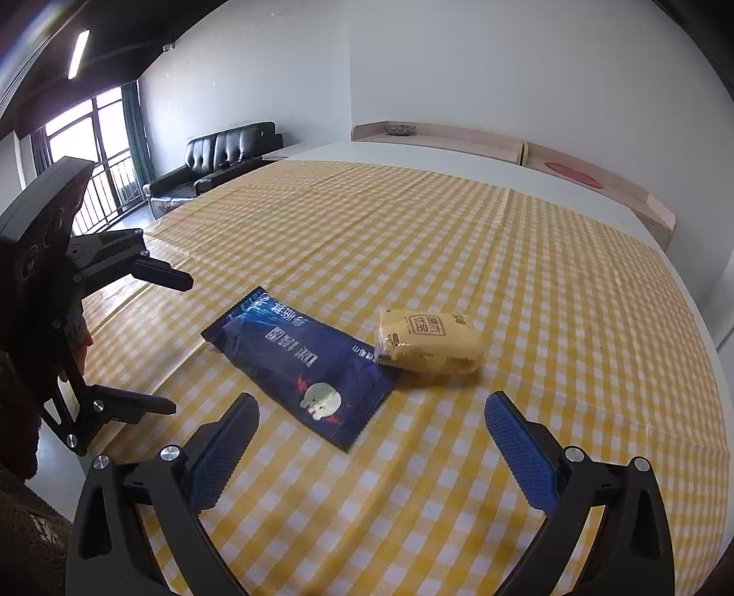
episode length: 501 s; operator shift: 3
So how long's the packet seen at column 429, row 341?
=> Maybe 7.8 cm.
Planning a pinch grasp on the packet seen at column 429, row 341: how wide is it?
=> That'd be about 4.6 cm.
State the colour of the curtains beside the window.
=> The curtains are a dark green or teal.
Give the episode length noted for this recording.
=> 501 s
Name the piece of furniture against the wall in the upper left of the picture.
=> A sofa
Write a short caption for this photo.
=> Two wrapped items lie on a checked tablecloth in front of a gripper's open jaws.
